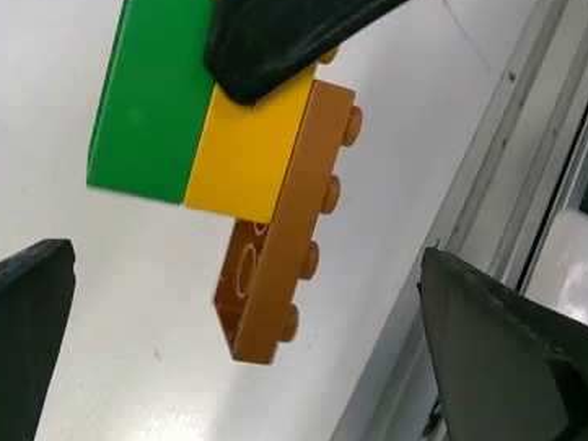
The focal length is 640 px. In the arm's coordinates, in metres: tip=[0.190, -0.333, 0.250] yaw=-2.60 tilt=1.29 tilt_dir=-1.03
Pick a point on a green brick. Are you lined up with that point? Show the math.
Green brick: at (158, 82)
Going straight down, the gripper lands at: (242, 261)
Gap right in the picture: about -0.015 m
Gap up in the picture: about 0.023 m
Picture right, in the arm's axes = (cos(yaw), sin(yaw)) = (cos(-2.60), sin(-2.60)) = (-0.857, -0.516)
Picture up, in the arm's axes = (-sin(yaw), cos(yaw)) = (0.516, -0.857)
Move = gap right * picture right + gap up * picture up = -0.015 * (-0.857, -0.516) + 0.023 * (0.516, -0.857) = (0.025, -0.012) m
Goal = tip + move = (0.190, -0.333) + (0.025, -0.012) = (0.215, -0.345) m
Length of the move = sqrt(0.025^2 + (-0.012)^2) = 0.028 m
Lined up (within 0.02 m)? 0.028 >= 0.02, so no
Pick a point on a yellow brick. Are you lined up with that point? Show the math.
Yellow brick: at (245, 147)
Going straight down, the gripper lands at: (242, 261)
Gap right in the picture: about 0.001 m
Gap up in the picture: about 0.015 m
Picture right, in the arm's axes = (cos(yaw), sin(yaw)) = (cos(-2.60), sin(-2.60)) = (-0.857, -0.516)
Picture up, in the arm's axes = (-sin(yaw), cos(yaw)) = (0.516, -0.857)
Move = gap right * picture right + gap up * picture up = 0.001 * (-0.857, -0.516) + 0.015 * (0.516, -0.857) = (0.007, -0.013) m
Goal = tip + move = (0.190, -0.333) + (0.007, -0.013) = (0.197, -0.346) m
Length of the move = sqrt(0.007^2 + (-0.013)^2) = 0.015 m
Lined up (within 0.02 m)? 0.015 < 0.02, so yes
